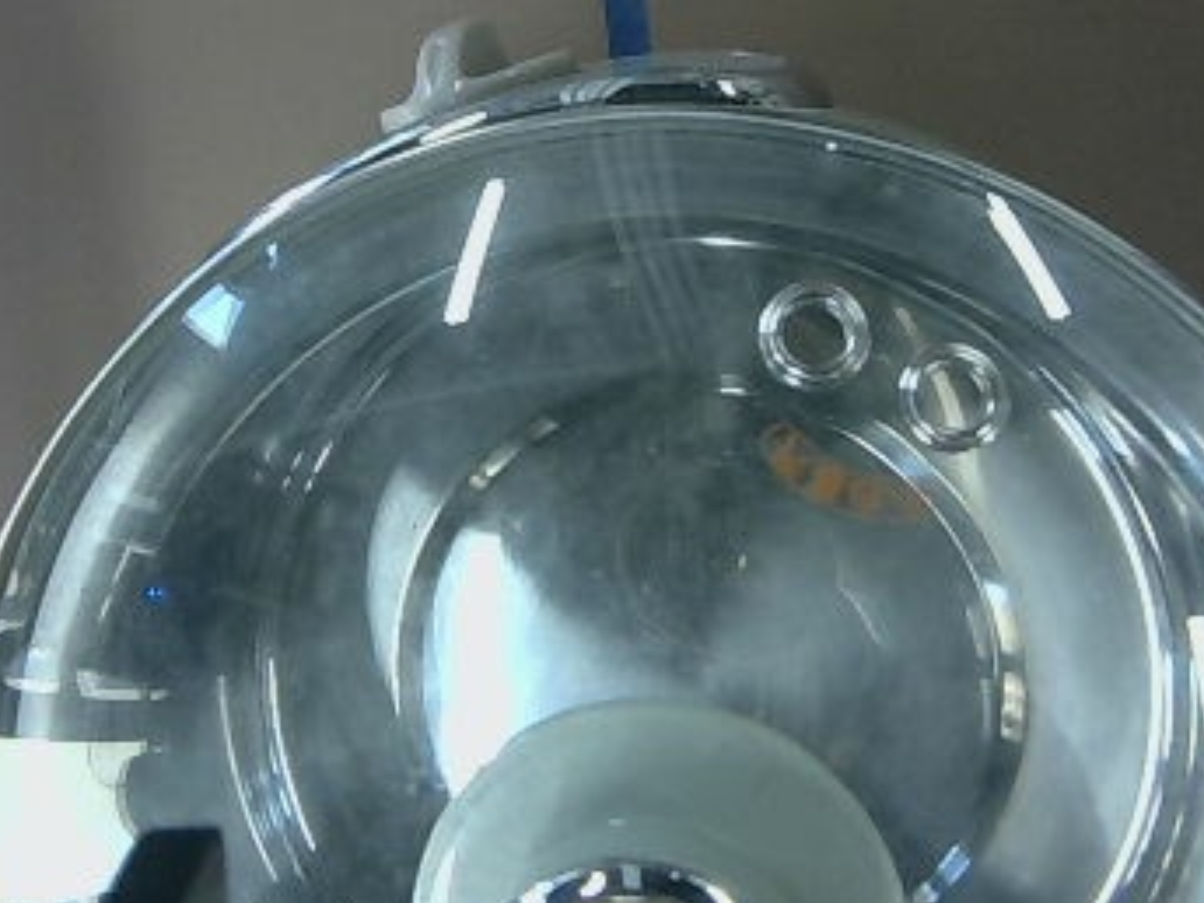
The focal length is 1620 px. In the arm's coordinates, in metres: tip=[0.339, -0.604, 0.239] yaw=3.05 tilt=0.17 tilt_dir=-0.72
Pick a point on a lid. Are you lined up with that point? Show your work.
Lid: at (757, 411)
Where the gripper would land: (763, 574)
Error right in the image ≈ -0.001 m
Error up in the image ≈ 0.031 m
Image right, in the arm's axes = (cos(yaw), sin(yaw)) = (cos(3.05), sin(3.05)) = (-0.996, 0.091)
Image up, in the arm's axes = (-sin(yaw), cos(yaw)) = (-0.091, -0.996)
Move = error right * image right + error up * image up = -0.001 * (-0.996, 0.091) + 0.031 * (-0.091, -0.996) = (-0.002, -0.031) m
Target = tip + move = (0.339, -0.604) + (-0.002, -0.031) = (0.337, -0.635) m
Distance to move = sqrt((-0.002)^2 + (-0.031)^2) = 0.031 m
Lined up (within 0.02 m)? 0.031 >= 0.02, so no
